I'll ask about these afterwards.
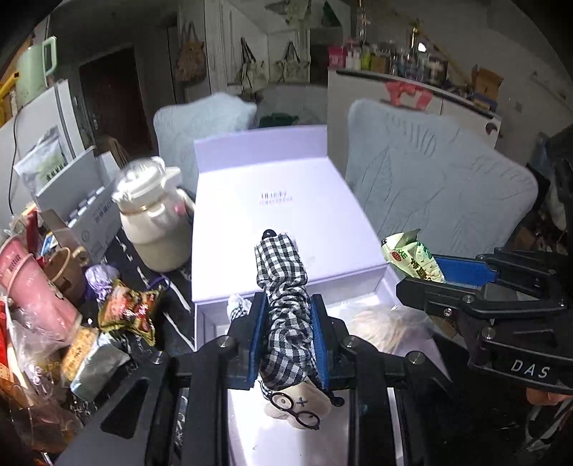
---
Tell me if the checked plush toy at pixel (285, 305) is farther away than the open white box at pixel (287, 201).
no
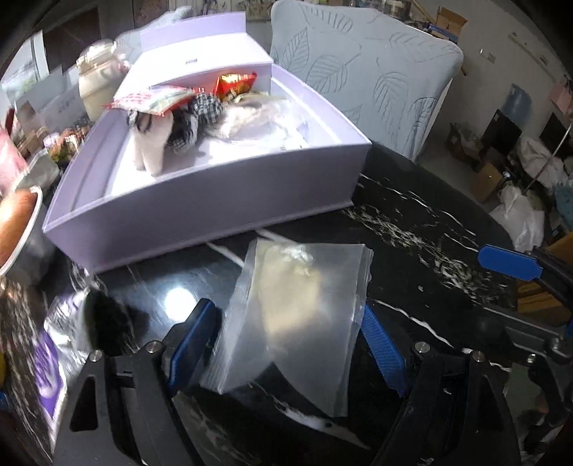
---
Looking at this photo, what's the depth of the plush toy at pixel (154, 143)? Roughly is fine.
15 centimetres
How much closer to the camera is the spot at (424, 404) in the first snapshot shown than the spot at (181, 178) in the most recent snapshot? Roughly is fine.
5 centimetres
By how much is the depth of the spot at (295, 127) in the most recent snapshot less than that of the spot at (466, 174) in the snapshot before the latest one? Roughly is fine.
10 centimetres
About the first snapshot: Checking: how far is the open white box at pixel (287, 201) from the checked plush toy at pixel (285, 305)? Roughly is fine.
20 centimetres
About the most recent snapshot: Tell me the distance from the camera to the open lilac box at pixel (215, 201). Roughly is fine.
12 centimetres
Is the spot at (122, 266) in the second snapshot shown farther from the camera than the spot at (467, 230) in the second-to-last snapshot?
no
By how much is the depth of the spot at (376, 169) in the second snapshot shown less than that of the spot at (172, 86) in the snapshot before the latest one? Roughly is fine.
179 centimetres
